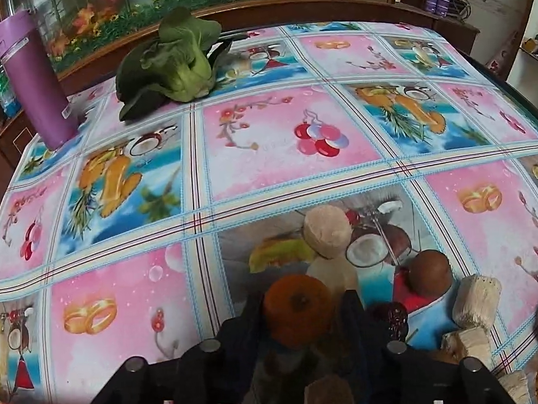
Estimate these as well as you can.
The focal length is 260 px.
**Question:** Which of the bok choy or the small orange tangerine at <298, 314> would come nearer the other if slid rightward in the camera's view?
**Answer:** the bok choy

**Question:** Which way, right or left in the image, would the small orange tangerine at <298, 314> be shoved if the bok choy were pushed straight into it?
**Answer:** right

**Question:** If a sonar at the camera pinged, whose echo would come back last, the small orange tangerine at <298, 314> or the bok choy?
**Answer:** the bok choy

**Question:** In a depth visualization where nearer surfaces are drawn brighter, which would appear darker, the bok choy or the small orange tangerine at <298, 314>?
**Answer:** the bok choy

